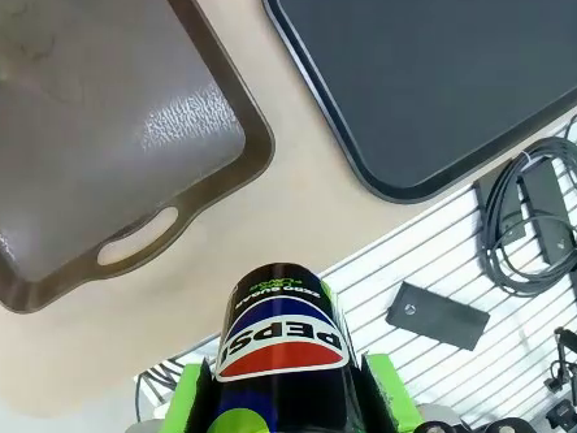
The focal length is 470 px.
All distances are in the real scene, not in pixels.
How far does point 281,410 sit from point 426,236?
0.529 meters

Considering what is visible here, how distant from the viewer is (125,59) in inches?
14.41

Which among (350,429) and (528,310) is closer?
(350,429)

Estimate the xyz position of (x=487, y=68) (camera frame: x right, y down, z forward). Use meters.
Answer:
(0.195, -0.146, 0.419)

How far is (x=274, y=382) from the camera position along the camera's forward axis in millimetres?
123

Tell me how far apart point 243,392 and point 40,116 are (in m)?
0.341

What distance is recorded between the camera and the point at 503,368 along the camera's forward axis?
2.216 ft

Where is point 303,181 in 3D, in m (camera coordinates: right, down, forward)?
(0.013, -0.031, 0.414)

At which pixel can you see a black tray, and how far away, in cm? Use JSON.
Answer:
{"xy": [438, 48], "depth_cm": 40.8}

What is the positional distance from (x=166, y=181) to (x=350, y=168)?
16.1 cm

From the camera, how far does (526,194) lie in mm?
605

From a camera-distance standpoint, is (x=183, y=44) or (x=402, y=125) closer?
(x=183, y=44)

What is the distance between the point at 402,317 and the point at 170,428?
1.763 ft

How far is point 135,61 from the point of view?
36.8cm

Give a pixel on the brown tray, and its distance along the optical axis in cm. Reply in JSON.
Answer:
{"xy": [113, 180], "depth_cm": 38.4}

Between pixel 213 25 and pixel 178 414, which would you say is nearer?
pixel 178 414

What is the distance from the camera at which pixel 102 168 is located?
1.248 ft

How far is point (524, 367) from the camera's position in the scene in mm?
683

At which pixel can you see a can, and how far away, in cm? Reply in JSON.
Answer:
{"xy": [274, 401], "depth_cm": 11.6}

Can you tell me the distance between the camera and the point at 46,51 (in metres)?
0.352
